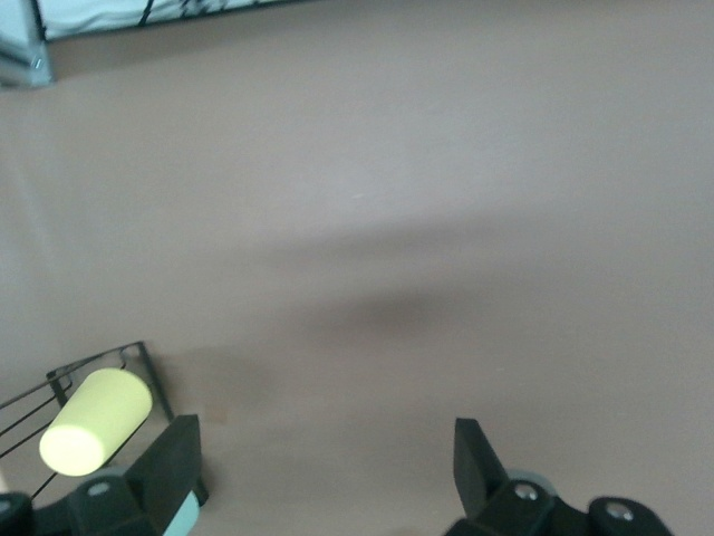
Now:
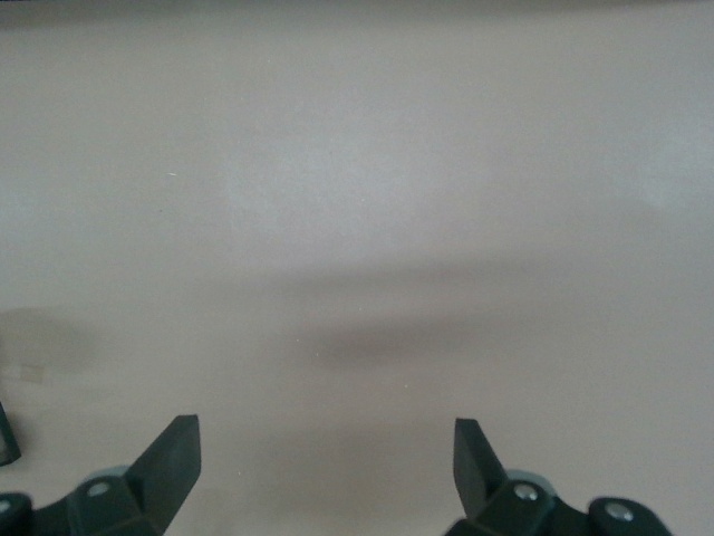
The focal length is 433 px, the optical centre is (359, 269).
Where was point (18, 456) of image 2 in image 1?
[207, 496]
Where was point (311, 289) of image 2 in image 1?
[513, 311]
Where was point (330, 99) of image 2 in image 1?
[531, 96]
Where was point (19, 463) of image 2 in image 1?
[208, 504]
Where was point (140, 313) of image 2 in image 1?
[324, 346]
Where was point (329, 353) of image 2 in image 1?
[533, 379]
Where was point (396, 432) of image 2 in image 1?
[609, 461]
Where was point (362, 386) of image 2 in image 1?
[570, 413]
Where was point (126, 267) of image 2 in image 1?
[308, 299]
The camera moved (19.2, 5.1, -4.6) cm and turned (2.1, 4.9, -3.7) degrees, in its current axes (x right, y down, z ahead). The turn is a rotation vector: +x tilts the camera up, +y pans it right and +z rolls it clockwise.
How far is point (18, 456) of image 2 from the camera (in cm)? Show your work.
Match in image 1: (207, 496)
Lens distortion: small
Without the rotation = (207, 496) rotated by (-2.1, -4.9, 3.7) degrees = (144, 513)
Disparity in x = 144 − 18 = 126 px
Pixels from centre = 144 − 359 = -215 px
Depth = (focal length × move right − pixels from centre × move ahead) / disparity = (433 × 19.2 − (-215) × (-4.6)) / 126 = (8313.6 − 989) / 126 = 7324.6 / 126 = 58.1 cm
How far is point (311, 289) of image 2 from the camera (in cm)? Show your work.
Match in image 1: (513, 311)
Lens distortion: small
Without the rotation = (513, 311) rotated by (-2.1, -4.9, 3.7) degrees = (470, 334)
Disparity in x = 470 − 311 = 159 px
Pixels from centre = 470 − 359 = 111 px
Depth = (focal length × move right − pixels from centre × move ahead) / disparity = (433 × 19.2 − 111 × (-4.6)) / 159 = (8313.6 − (-510.6)) / 159 = 8824.2 / 159 = 55.5 cm
